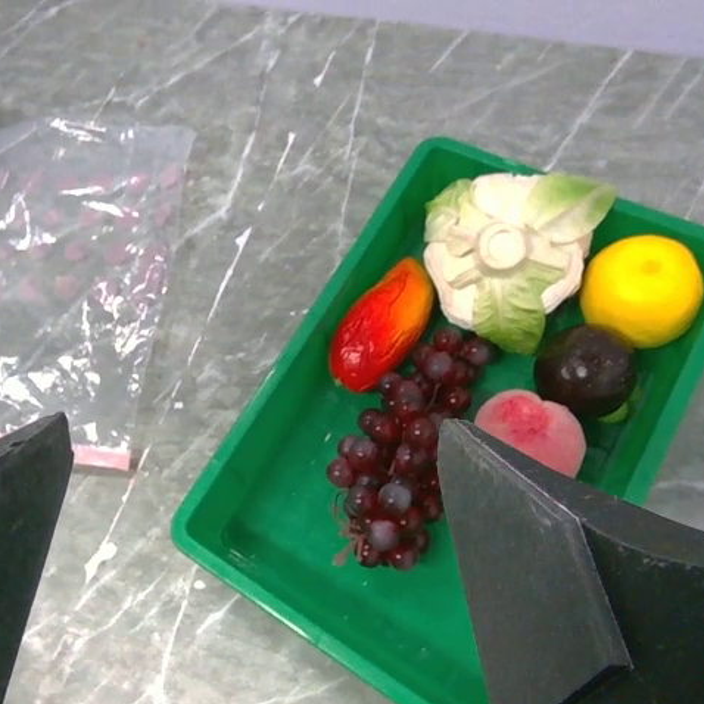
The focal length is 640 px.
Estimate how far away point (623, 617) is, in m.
0.070
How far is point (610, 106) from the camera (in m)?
0.564
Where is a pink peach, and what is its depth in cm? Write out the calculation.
Position in the image: (529, 427)
Edge pixels: (490, 399), (584, 453)
Span in pixels = √((584 - 490)² + (453 - 399)²) = 108 px
Physical span ≈ 6.6 cm
Depth = focal length · physical span / span in pixels = 640 · 6.6 / 108 = 39.1 cm
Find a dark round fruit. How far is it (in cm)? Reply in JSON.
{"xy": [585, 370], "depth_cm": 41.5}
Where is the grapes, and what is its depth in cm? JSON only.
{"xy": [399, 464], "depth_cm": 41.5}
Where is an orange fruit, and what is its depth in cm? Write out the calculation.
Position in the image: (644, 287)
Edge pixels: (620, 337), (668, 237)
Span in pixels = √((668 - 620)² + (337 - 237)²) = 111 px
Physical span ≈ 7.3 cm
Depth = focal length · physical span / span in pixels = 640 · 7.3 / 111 = 42.1 cm
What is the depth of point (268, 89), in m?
0.652
